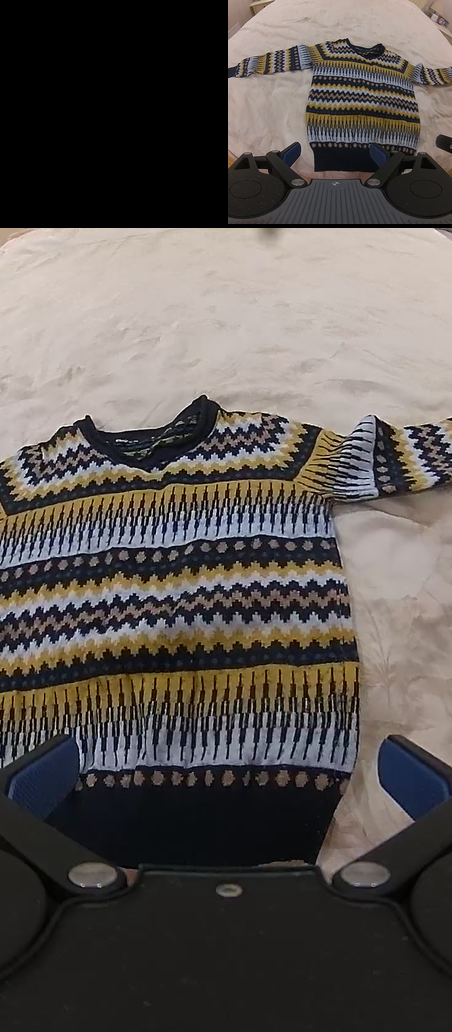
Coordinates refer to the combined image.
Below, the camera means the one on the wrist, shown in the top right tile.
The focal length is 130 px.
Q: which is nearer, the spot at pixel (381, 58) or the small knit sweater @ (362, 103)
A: the small knit sweater @ (362, 103)
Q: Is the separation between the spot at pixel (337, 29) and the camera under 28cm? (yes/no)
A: no
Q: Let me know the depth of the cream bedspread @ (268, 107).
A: 38.6cm
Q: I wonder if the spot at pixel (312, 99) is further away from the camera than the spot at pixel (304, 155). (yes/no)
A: yes
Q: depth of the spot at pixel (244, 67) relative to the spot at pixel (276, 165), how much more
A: 33.9cm
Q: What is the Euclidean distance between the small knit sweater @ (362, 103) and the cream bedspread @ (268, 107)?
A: 31.4cm
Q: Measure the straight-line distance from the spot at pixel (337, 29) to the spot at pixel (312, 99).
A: 43.0cm
